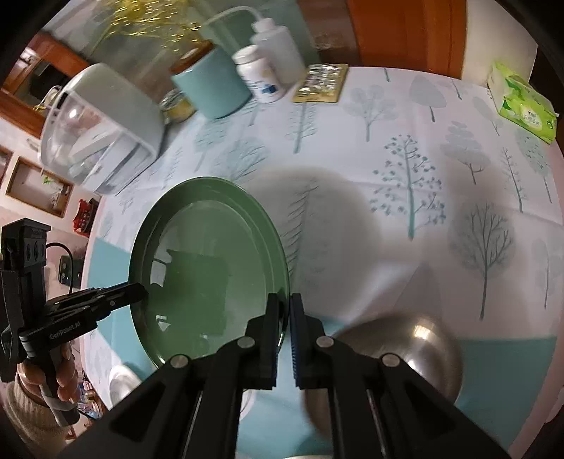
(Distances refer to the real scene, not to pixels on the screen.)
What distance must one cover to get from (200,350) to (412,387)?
0.529ft

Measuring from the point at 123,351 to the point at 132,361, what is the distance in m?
0.038

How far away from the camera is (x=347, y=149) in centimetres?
23.2

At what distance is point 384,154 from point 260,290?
20.2 cm

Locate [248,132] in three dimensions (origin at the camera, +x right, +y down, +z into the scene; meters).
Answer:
(-0.053, -0.171, 0.299)

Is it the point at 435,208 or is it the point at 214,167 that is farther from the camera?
the point at 214,167

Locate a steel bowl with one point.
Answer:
(416, 357)

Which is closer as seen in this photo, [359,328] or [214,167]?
[359,328]

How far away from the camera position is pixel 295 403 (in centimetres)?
18.6

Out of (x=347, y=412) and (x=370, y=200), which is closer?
(x=347, y=412)

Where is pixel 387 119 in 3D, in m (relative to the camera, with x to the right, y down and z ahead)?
(0.135, -0.160, 0.222)

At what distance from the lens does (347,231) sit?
0.696ft

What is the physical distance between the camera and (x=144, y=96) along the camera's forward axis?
326 millimetres

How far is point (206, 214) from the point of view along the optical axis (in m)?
0.168

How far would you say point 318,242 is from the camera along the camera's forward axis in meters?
0.221

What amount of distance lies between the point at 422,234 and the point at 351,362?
0.170 m

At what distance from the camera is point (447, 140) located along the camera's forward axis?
18.6 cm

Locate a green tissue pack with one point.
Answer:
[522,102]

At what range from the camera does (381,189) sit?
207mm
